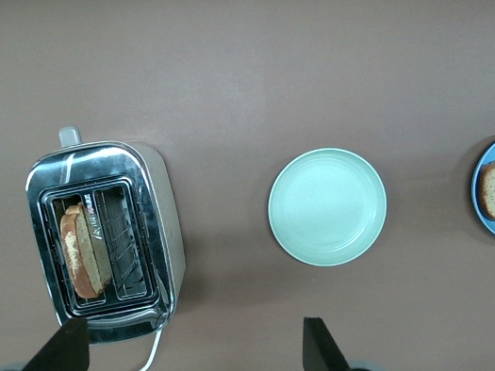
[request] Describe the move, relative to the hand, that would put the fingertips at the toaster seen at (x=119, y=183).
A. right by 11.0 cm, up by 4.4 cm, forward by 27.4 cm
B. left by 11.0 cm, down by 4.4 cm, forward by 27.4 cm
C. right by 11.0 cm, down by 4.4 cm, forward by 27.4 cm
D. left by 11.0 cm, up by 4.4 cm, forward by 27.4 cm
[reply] D
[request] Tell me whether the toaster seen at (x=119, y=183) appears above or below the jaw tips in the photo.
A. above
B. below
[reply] A
